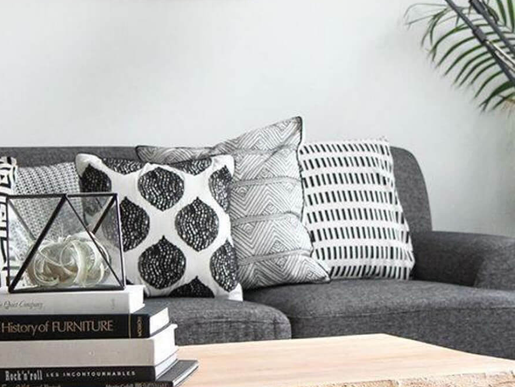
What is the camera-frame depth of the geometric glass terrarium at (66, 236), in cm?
159.3
